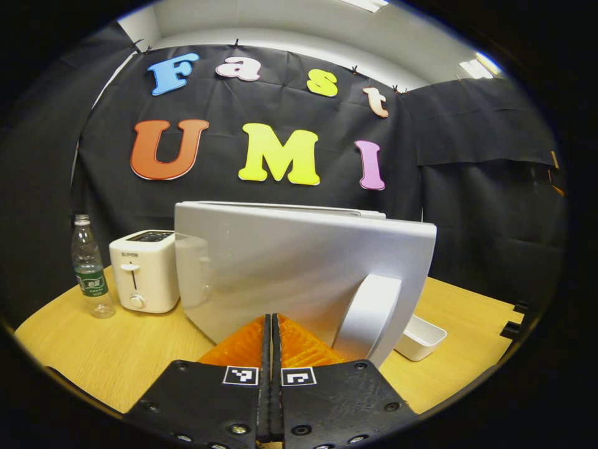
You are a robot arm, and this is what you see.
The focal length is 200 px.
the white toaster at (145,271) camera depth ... 26.0 centimetres.
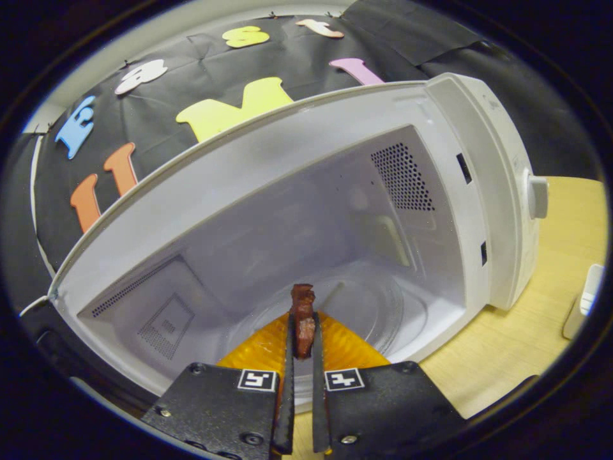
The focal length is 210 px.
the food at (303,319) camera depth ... 11.6 centimetres.
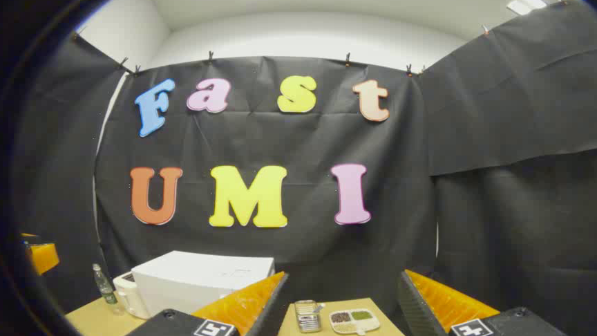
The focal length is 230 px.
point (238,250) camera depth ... 94.0 centimetres.
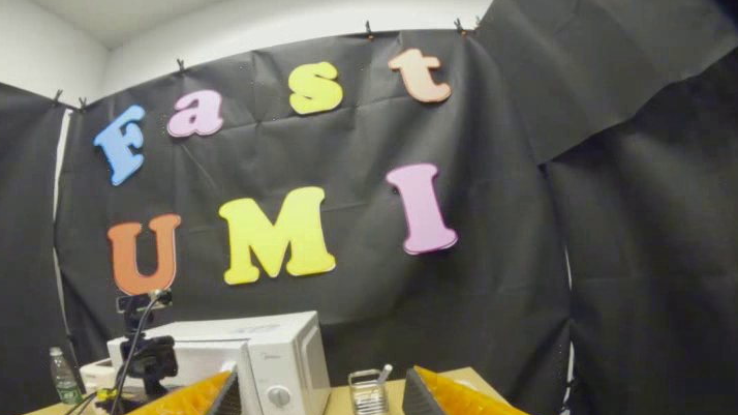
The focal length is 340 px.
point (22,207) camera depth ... 78.2 centimetres.
